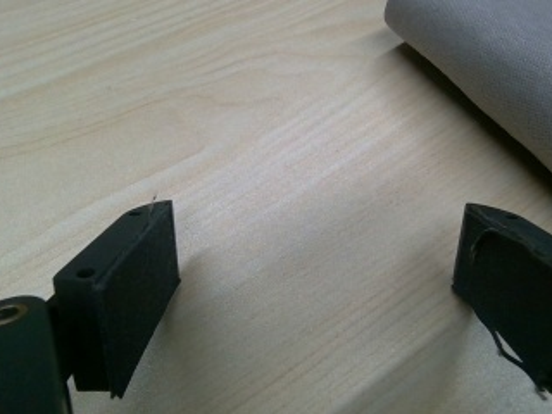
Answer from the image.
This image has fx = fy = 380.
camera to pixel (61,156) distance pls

12.5 cm.

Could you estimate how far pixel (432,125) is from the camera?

12.8 cm.

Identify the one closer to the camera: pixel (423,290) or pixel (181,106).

Pixel (423,290).

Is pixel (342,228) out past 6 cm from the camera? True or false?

True.

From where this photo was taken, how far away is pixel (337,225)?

11.1 cm.

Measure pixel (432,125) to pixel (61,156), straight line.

12.5 cm.

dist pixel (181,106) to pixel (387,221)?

8.1 cm.

